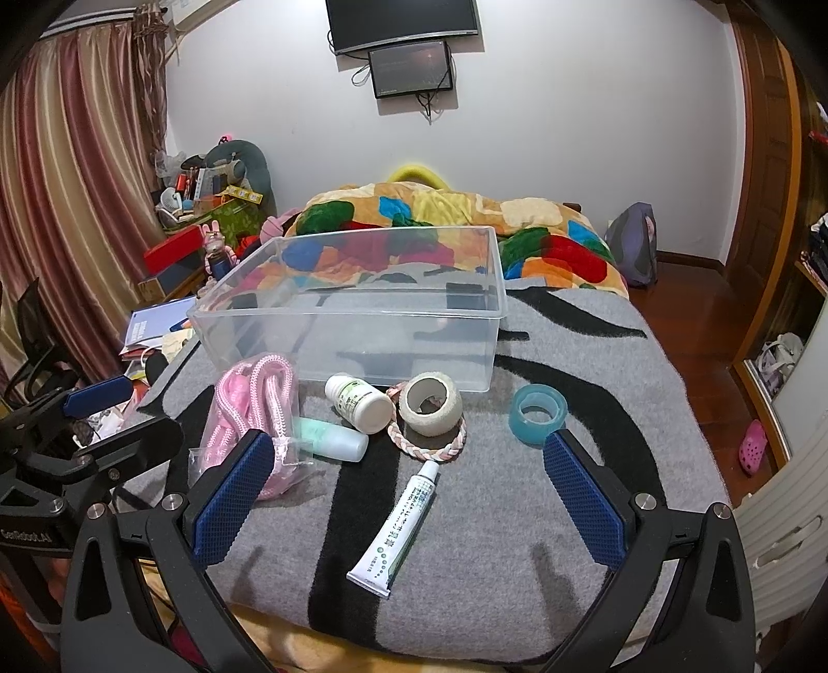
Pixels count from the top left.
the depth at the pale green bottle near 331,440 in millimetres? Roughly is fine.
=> Maybe 195 mm.
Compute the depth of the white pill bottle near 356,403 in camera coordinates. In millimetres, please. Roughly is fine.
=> Roughly 197 mm from the viewpoint.
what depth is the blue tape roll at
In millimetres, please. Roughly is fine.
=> 207 mm, roughly.
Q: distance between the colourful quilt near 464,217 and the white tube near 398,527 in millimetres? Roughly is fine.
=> Looks like 841 mm.
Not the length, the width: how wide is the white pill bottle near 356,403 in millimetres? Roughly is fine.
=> Best guess: 29 mm.
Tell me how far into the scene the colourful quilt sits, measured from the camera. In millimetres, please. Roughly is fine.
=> The colourful quilt sits about 838 mm away.
